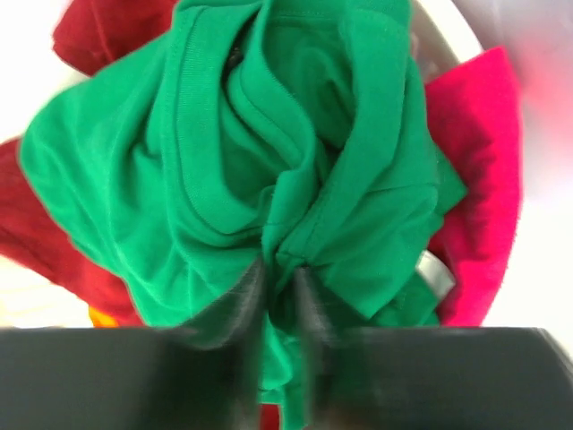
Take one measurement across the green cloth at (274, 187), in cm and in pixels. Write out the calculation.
True size ≈ 17.7 cm
Edge pixels: (133, 297), (419, 76)
Apparent size = √((419 − 133)² + (297 − 76)²) = 361 px
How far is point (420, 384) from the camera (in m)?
0.030
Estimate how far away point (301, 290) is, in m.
0.105
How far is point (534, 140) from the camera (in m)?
0.188
